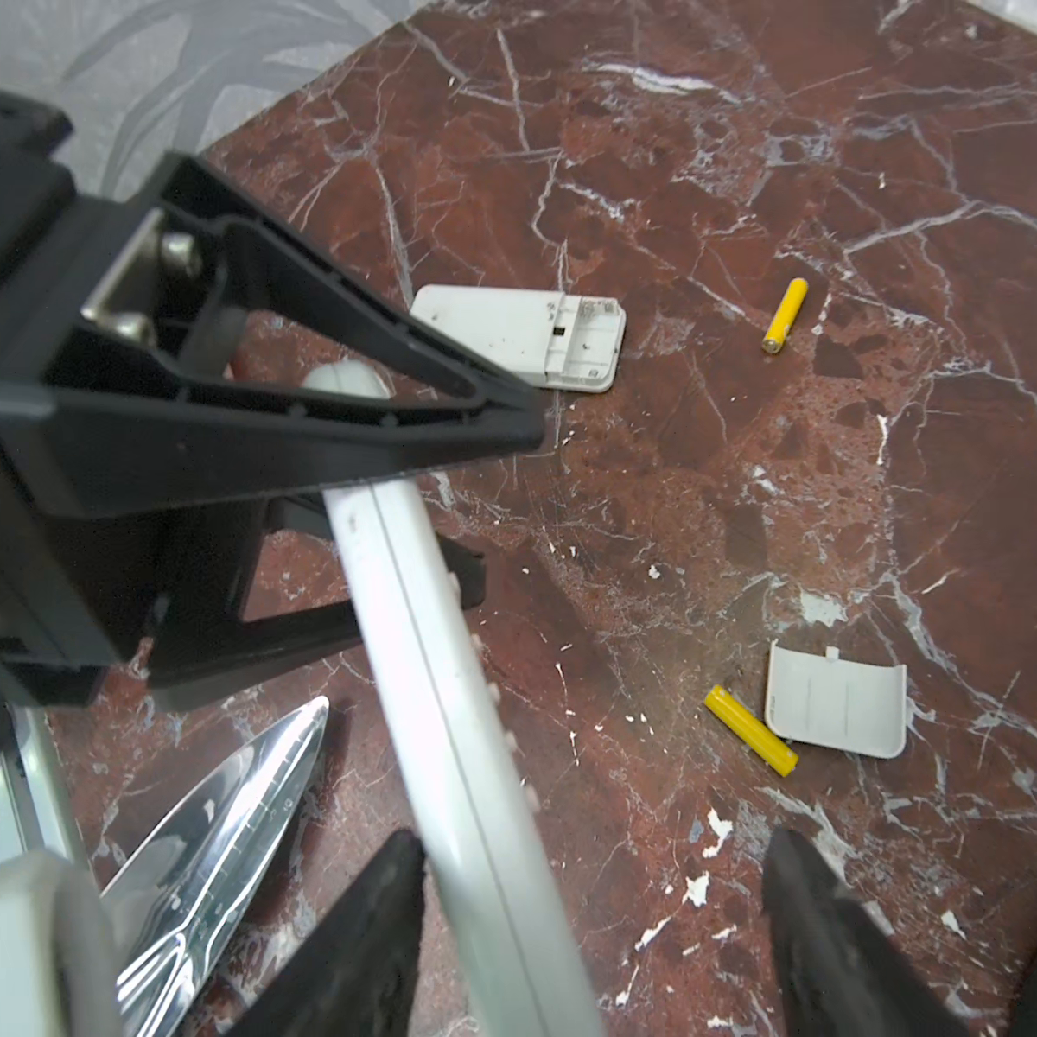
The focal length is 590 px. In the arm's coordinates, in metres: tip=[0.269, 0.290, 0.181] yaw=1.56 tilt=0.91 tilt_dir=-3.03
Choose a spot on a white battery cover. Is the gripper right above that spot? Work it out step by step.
White battery cover: pixel (838, 710)
Spot straight below the gripper: (645, 829)
Error right in the image ≈ 0.085 m
Error up in the image ≈ 0.043 m
Image right, in the arm's axes = (cos(yaw), sin(yaw)) = (cos(1.56), sin(1.56)) = (0.011, 1.000)
Image up, in the arm's axes = (-sin(yaw), cos(yaw)) = (-1.000, 0.011)
Move = error right · image right + error up · image up = 0.085 · (0.011, 1.000) + 0.043 · (-1.000, 0.011) = (-0.042, 0.085) m
Target = tip + move = (0.269, 0.290) + (-0.042, 0.085) = (0.227, 0.375) m
Length of the move = √((-0.042)² + 0.085²) = 0.095 m
Lined up (within 0.02 m)? 0.095 ≥ 0.02, so no
